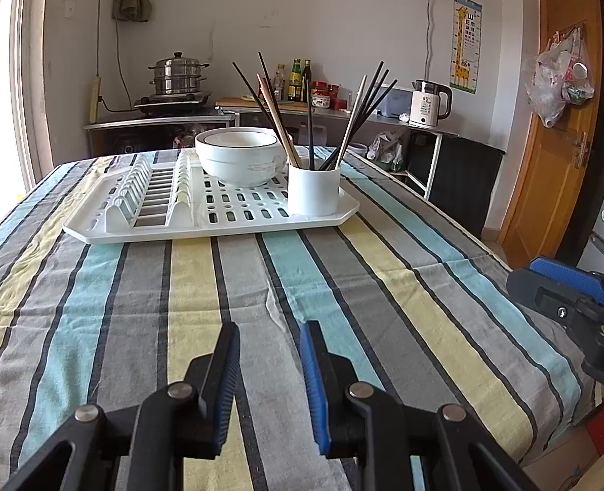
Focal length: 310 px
Query: Which has the larger depth value, the spot at pixel (456, 334) or the spot at pixel (168, 114)?
Result: The spot at pixel (168, 114).
Query: Give the depth of the spot at pixel (445, 44) relative to the camera. [cm] A rough figure will do.
Result: Approximately 154 cm.
Query: I want the one farther from the camera, the spot at pixel (332, 317) or the spot at pixel (375, 395).
Result: The spot at pixel (332, 317).
Query: What is the distance between the camera and the spot at pixel (198, 104) in cm? A rough figure will do.
Result: Approximately 123 cm.
Query: How much distance separates the camera from the spot at pixel (285, 136) in cm? A rough figure will do.
Result: Approximately 38 cm.
Query: If I drew a straight line from the spot at pixel (445, 44) to the spot at pixel (198, 104), how long would it be in cm? A rough figure will do.
Result: Approximately 158 cm.
